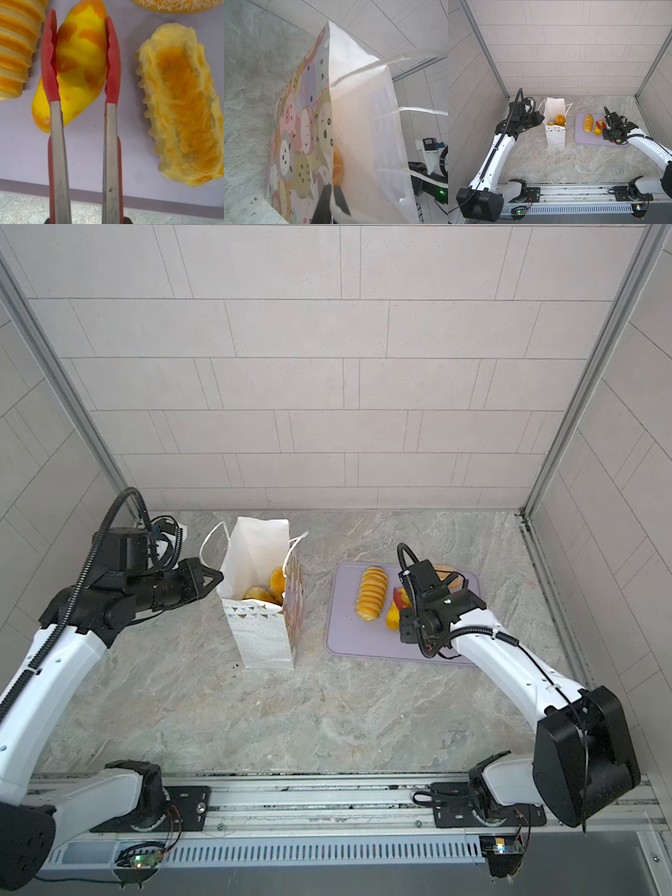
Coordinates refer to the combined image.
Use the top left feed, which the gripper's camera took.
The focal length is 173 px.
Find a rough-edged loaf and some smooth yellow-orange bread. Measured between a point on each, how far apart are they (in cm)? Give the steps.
Rough-edged loaf: at (186, 112), depth ≈ 15.3 cm
Smooth yellow-orange bread: at (81, 64), depth ≈ 13.8 cm
Gap across the image ≈ 9.8 cm
Depth gap = 15.3 − 13.8 = 1.5 cm
Distance = √(gap across the image² + depth gap²) = √(9.8² + 1.5²) = 9.9 cm
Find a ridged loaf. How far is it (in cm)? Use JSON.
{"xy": [7, 32], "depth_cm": 15.9}
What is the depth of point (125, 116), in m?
0.198
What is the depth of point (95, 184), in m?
0.201
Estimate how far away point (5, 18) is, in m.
0.160
